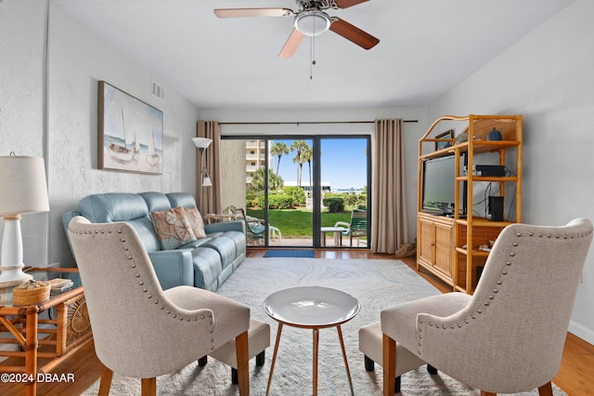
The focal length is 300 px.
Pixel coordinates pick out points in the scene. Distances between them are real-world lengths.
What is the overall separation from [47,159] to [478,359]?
286 cm

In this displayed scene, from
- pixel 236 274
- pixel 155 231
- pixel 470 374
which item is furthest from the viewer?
pixel 236 274

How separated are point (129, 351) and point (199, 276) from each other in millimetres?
1377

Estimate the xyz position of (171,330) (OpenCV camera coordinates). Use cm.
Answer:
(-51, 54, 122)

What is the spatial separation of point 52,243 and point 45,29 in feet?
5.12

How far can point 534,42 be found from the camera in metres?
2.64

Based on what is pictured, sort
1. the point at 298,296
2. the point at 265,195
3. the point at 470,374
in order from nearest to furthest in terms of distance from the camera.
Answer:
the point at 470,374 → the point at 298,296 → the point at 265,195

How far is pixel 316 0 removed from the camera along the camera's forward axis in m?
1.92

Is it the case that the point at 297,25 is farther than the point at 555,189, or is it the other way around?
the point at 555,189

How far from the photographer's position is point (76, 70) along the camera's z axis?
2471 mm

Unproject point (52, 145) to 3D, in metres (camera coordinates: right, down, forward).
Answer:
(-1.82, -0.39, 2.24)

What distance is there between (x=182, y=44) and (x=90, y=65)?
0.81m

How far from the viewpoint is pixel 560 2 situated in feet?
7.36

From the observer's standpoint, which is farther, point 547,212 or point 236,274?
point 236,274

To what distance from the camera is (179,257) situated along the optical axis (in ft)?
7.77

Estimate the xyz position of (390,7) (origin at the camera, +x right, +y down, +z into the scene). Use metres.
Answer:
(0.71, -1.44, 2.29)

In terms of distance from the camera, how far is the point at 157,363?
119 cm

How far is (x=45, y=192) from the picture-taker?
5.39 feet

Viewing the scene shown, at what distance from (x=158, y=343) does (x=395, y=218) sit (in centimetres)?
435

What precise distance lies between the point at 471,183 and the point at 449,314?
69.0 inches

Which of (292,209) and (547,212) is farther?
(292,209)

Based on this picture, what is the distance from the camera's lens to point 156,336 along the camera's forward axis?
1.19 m

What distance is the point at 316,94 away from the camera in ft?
14.4
